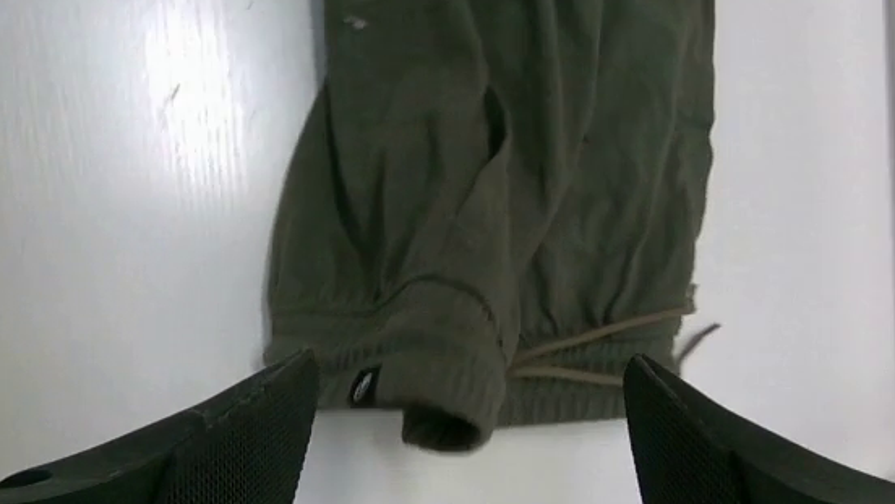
the cloth located at 539,44 side-to-side offset: right 28 mm
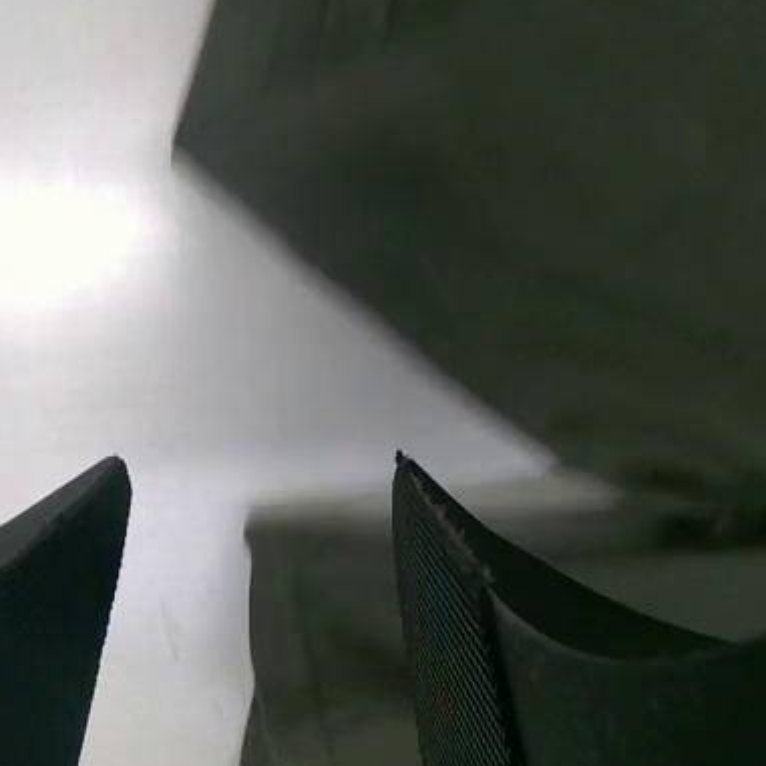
the cloth located at 602,139 side-to-side offset: right 98 mm
